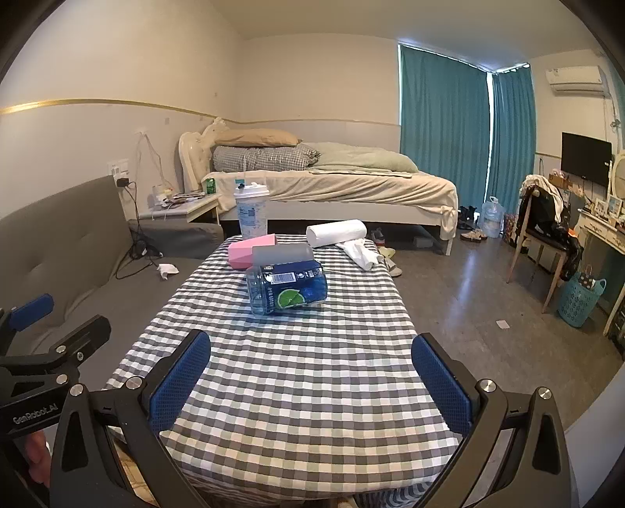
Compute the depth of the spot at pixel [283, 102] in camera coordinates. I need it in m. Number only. 2.655
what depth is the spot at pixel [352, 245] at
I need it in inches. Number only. 21.5
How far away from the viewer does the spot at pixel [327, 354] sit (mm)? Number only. 274
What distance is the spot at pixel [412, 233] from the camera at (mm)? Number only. 2003
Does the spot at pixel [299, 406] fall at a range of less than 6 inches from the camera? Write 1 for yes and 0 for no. 0
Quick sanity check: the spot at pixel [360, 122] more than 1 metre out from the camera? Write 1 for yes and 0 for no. 1
